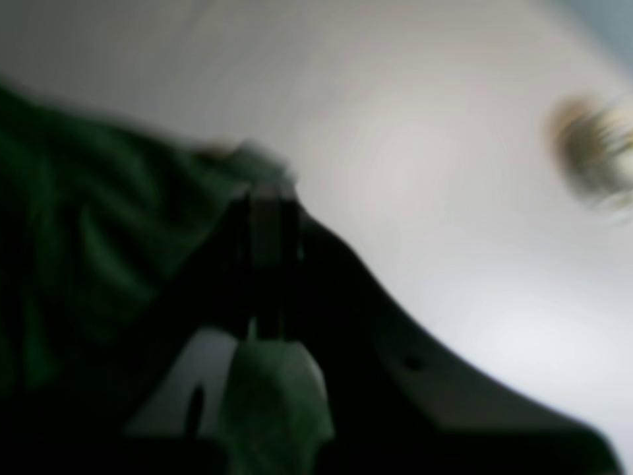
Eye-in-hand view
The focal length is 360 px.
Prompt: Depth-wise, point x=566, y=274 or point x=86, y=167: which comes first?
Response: The nearer one is point x=86, y=167.

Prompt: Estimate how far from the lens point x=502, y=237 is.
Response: Approximately 29.8 cm.

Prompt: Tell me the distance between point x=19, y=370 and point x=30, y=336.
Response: Roughly 1.8 cm in a straight line.

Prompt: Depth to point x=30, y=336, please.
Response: Looks like 17.1 cm.

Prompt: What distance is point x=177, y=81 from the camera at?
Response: Its depth is about 22.6 cm.

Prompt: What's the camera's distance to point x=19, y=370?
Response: Estimated at 16.8 cm.

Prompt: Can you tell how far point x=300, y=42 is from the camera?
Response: The camera is 26.0 cm from point x=300, y=42.

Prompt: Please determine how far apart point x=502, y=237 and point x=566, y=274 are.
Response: 6.7 cm or so.

